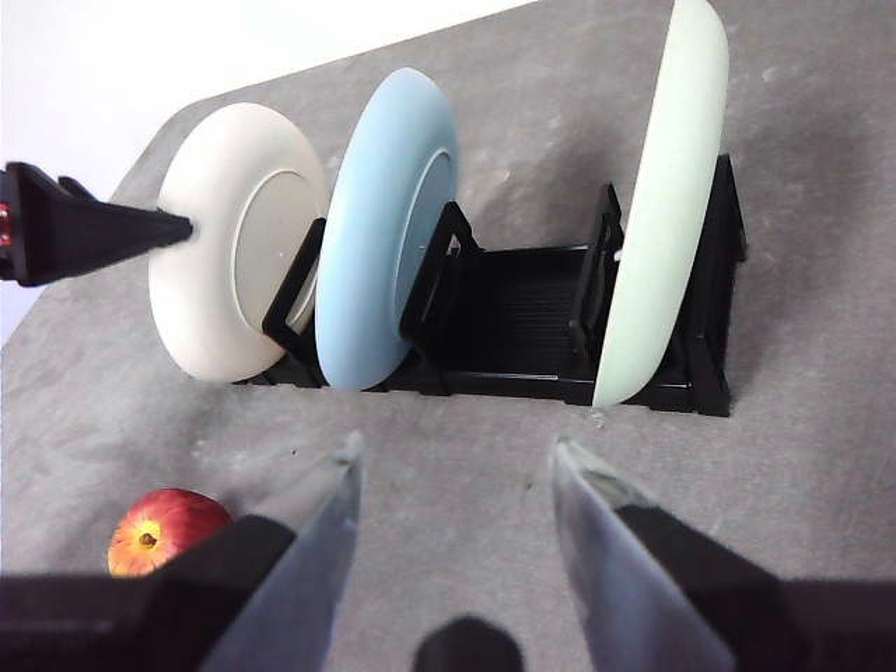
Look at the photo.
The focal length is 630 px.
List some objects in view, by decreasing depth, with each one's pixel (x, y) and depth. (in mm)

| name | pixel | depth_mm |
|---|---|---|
| white plate | [251, 188] | 429 |
| red apple | [160, 525] | 400 |
| blue plate | [398, 174] | 313 |
| white plate | [681, 149] | 224 |

